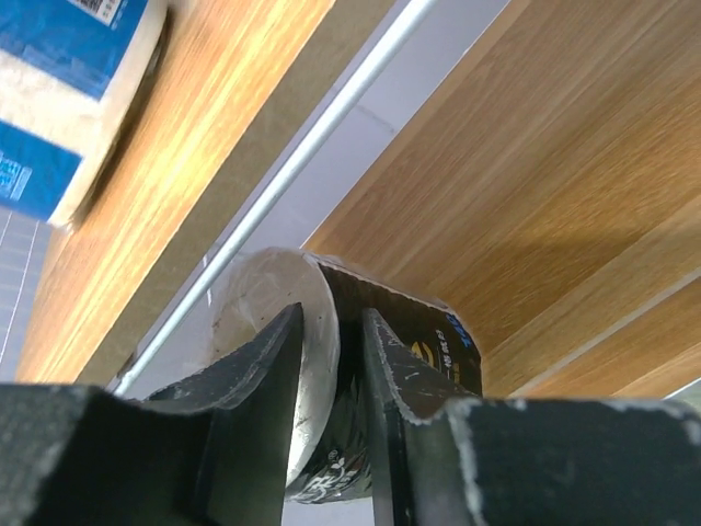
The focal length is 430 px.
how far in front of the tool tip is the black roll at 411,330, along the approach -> Approx. 0.4 in.
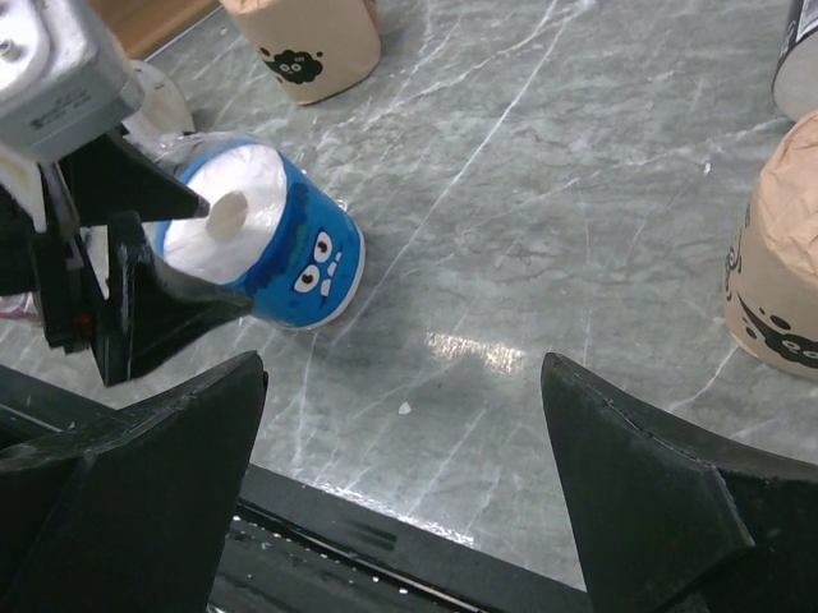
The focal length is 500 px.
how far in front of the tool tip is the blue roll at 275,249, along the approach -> Approx. 5.7 in.
